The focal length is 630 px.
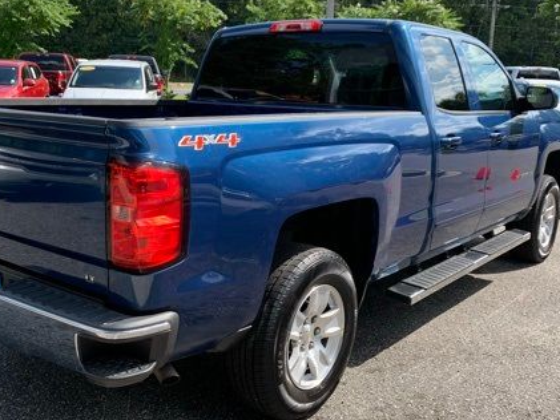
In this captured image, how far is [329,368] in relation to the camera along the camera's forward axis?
11.1 ft

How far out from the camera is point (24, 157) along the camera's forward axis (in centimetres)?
255

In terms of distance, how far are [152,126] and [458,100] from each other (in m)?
2.77

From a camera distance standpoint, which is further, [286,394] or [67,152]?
[286,394]

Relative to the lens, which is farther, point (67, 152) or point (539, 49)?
point (539, 49)

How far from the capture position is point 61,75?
2352 centimetres

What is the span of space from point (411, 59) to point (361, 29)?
1.26 feet

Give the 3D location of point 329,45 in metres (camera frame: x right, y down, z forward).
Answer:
(0.33, -1.10, 4.22)

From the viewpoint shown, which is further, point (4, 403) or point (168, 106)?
point (168, 106)

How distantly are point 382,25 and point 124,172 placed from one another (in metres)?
2.35

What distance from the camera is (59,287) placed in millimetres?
2585

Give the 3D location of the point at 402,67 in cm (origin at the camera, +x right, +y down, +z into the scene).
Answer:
(76, -89, 398)

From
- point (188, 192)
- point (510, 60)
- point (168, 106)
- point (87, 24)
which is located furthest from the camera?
point (510, 60)

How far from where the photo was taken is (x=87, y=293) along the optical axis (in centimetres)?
250

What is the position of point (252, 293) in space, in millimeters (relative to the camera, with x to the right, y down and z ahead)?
(-125, 365, 2786)

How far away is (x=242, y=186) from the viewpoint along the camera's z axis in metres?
2.61

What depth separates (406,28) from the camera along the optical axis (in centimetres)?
401

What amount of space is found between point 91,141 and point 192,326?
846 millimetres

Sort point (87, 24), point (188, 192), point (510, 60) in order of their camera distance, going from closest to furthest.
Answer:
point (188, 192) < point (87, 24) < point (510, 60)

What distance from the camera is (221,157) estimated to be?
8.29 ft

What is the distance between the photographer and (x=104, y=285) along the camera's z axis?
243 centimetres

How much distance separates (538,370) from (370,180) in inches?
68.0

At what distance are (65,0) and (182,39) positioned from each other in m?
6.95
